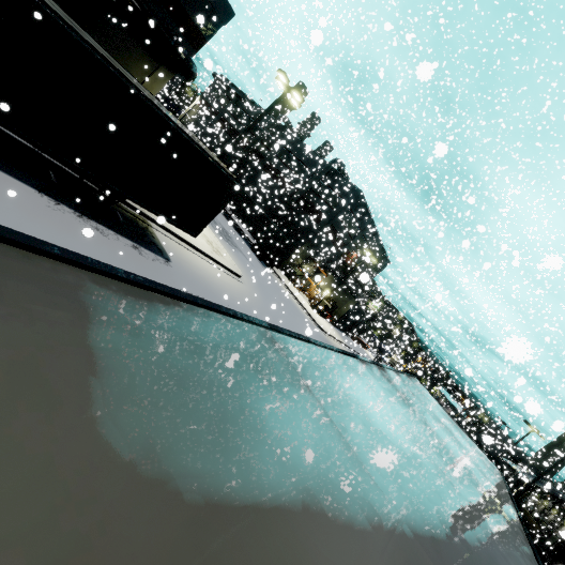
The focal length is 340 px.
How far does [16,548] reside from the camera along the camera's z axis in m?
0.55

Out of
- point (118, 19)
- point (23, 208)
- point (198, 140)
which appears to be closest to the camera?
point (23, 208)

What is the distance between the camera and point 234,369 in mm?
1537

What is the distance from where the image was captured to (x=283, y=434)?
142cm

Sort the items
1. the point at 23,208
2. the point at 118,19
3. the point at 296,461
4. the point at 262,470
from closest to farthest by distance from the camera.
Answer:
the point at 262,470
the point at 296,461
the point at 23,208
the point at 118,19

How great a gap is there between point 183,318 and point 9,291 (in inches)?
26.9

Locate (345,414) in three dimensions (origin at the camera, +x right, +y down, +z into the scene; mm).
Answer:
(417, 874, 2217)

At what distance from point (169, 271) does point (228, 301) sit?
3.99 metres

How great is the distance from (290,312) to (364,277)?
984 inches

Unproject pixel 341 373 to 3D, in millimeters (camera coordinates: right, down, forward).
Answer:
(531, 812, 2981)

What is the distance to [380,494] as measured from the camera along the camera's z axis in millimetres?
1691

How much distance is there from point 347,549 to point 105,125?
36.6ft

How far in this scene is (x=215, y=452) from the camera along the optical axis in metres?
1.04

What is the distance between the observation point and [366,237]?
5380cm

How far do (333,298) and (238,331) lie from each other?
4889cm

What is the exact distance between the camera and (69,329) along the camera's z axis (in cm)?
98

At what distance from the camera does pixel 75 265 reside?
123 centimetres

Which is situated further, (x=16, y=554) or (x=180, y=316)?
(x=180, y=316)

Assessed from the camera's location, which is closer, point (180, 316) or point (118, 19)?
point (180, 316)

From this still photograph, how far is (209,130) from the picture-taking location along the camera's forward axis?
1052 cm

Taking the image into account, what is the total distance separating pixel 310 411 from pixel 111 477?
1.24 metres

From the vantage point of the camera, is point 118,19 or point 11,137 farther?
point 118,19

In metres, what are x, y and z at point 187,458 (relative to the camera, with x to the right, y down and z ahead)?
(-0.26, 0.48, 0.94)
